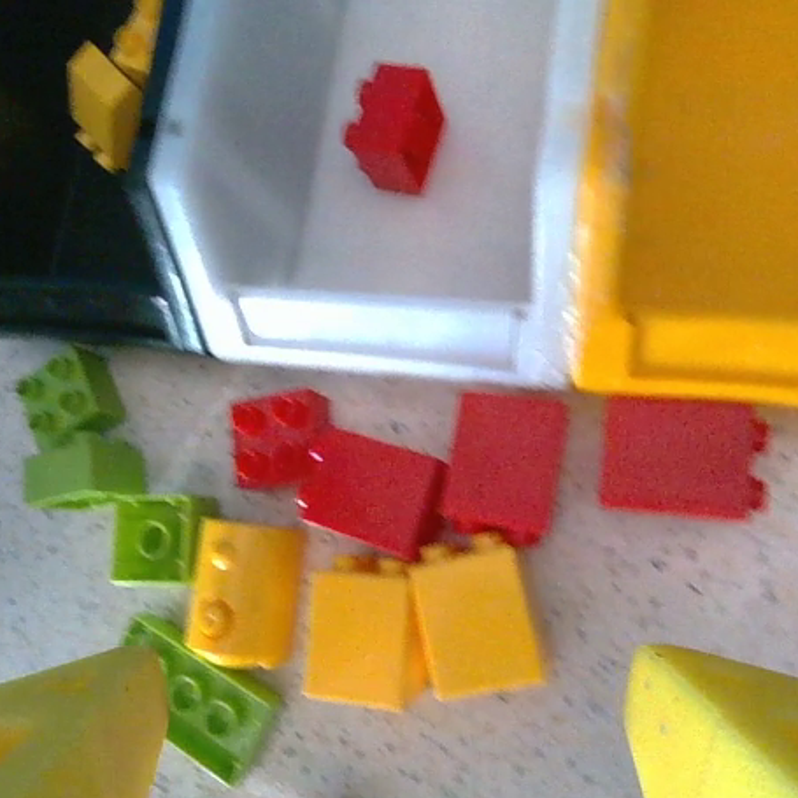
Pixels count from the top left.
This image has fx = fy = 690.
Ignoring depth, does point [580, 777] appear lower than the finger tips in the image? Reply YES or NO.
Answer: YES
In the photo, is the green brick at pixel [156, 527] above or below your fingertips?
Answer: Above
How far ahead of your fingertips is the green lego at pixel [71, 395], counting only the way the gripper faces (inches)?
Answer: 7.0 inches
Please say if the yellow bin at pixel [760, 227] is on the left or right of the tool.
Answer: Right
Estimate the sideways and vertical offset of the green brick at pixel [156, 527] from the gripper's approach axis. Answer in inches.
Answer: Left by 3.3 inches, down by 2.7 inches
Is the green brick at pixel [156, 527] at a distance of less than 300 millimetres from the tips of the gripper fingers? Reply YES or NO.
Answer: YES
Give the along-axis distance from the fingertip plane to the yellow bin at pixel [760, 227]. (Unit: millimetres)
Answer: 154 millimetres
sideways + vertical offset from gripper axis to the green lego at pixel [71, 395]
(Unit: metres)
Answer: Left by 0.125 metres, down by 0.035 metres
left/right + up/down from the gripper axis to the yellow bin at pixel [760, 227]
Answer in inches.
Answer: Right by 4.6 inches, up by 1.3 inches
